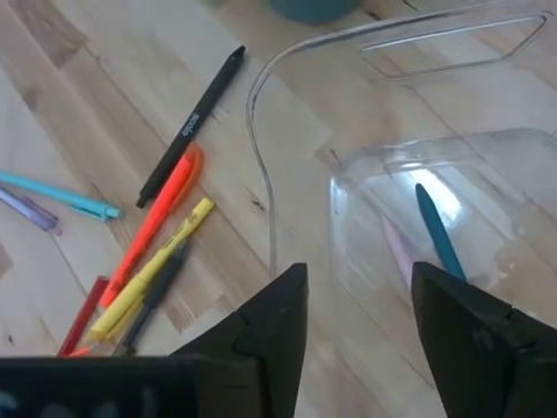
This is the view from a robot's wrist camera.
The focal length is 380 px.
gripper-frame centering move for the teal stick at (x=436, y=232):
right: 58 mm, down: 37 mm
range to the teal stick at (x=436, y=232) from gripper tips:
135 mm
